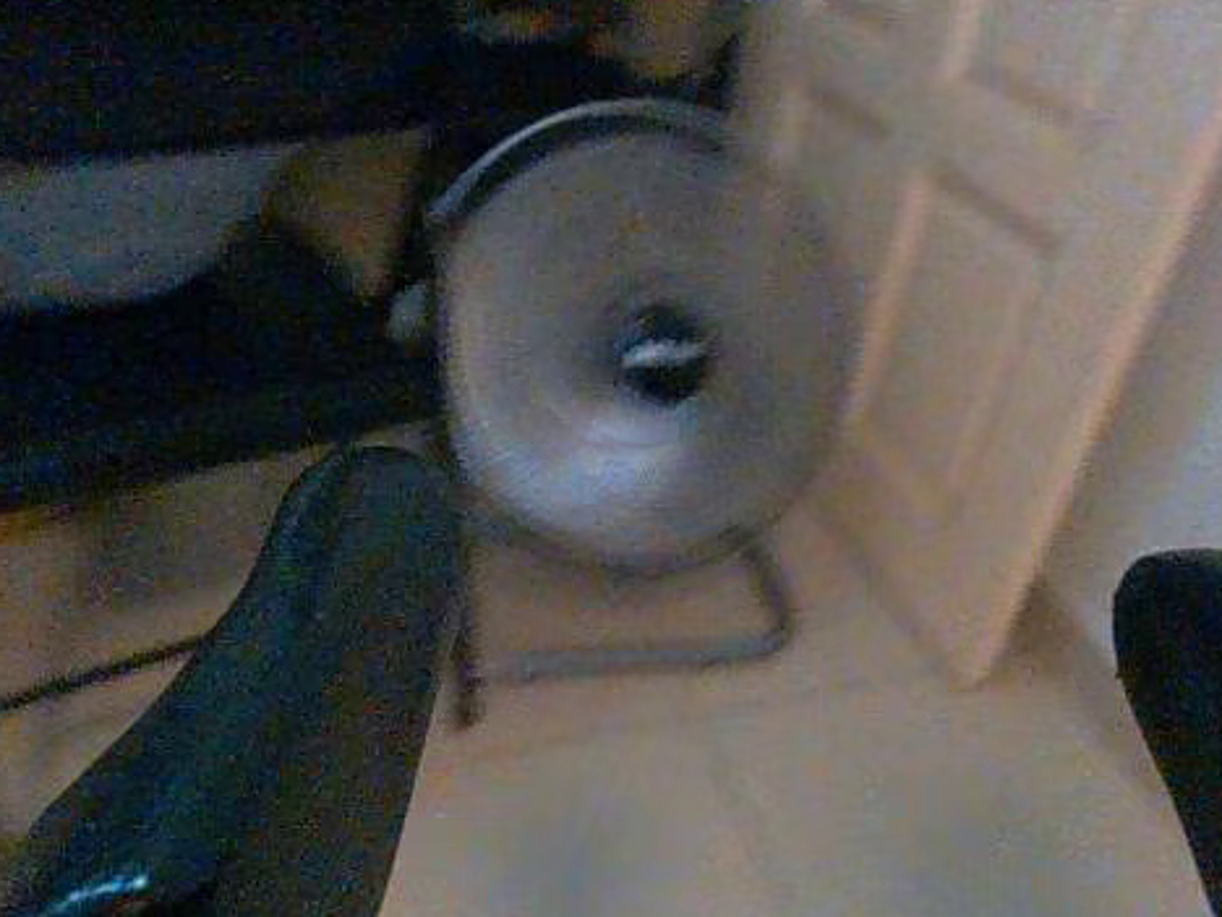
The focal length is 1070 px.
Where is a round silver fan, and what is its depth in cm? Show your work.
Location: (648, 325)
Edges: (627, 104), (668, 567)
Span in pixels = √((668 - 627)² + (567 - 104)²) = 465 px
Actual span ≈ 42.3 cm
Depth = focal length × actual span / span in pixels = 1070 × 42.3 / 465 = 97.3 cm
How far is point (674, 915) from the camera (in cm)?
88.3
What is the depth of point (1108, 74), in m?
0.899
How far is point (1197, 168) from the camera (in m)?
0.838
